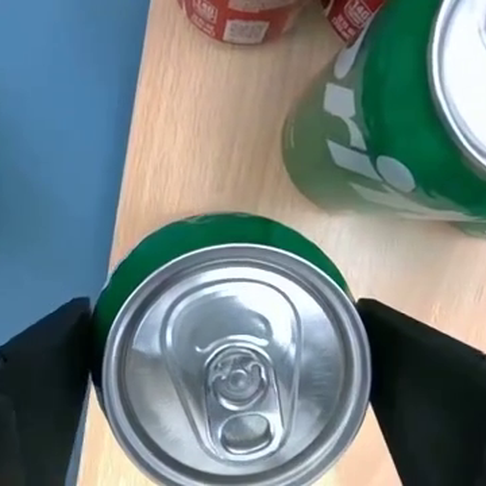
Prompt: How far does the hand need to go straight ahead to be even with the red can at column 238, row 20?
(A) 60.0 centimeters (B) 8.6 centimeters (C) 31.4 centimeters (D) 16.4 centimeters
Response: B

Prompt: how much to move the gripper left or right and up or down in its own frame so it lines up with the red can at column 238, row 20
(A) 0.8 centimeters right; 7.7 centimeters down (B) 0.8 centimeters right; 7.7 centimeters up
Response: B

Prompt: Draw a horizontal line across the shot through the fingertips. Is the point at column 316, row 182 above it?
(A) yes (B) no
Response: A

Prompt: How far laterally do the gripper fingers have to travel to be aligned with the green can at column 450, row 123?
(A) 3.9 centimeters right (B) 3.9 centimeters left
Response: A

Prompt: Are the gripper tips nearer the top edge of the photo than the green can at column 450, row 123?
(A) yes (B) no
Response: B

